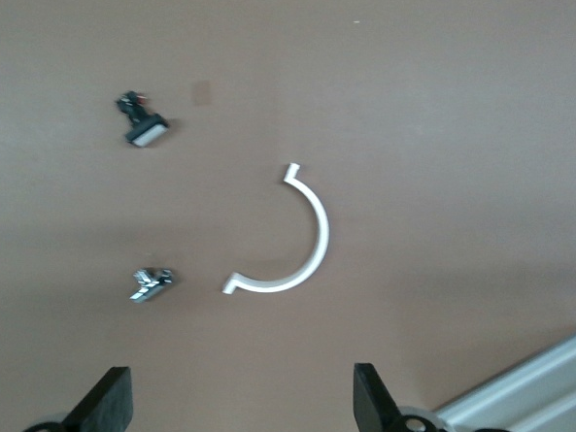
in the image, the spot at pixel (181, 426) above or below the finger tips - below
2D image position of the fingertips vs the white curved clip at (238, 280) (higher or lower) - lower
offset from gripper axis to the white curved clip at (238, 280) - 0.03 m left, then 0.03 m down
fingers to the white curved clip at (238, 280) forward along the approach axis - 0.34 m
